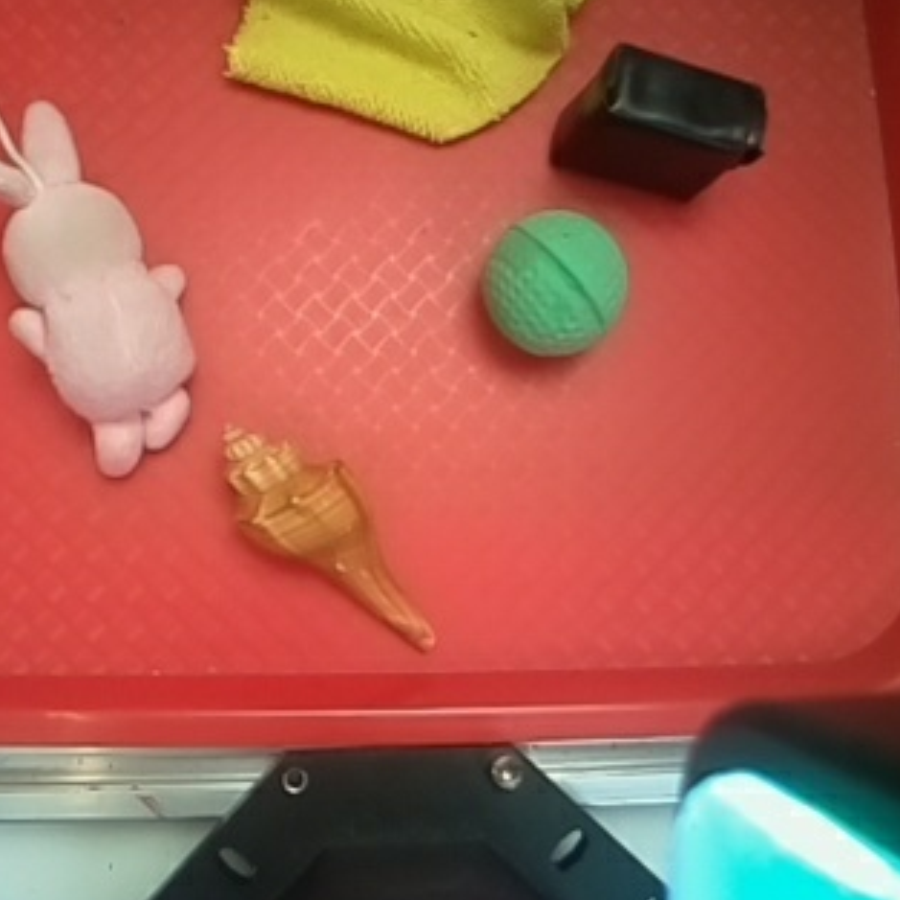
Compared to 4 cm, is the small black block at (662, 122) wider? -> yes
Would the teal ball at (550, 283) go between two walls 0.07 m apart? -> yes
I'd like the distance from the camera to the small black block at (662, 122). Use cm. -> 26.1 cm
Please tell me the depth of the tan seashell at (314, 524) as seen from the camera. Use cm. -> 26.4 cm
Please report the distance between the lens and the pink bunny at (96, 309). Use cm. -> 25.3 cm
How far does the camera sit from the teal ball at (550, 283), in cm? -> 25.8 cm
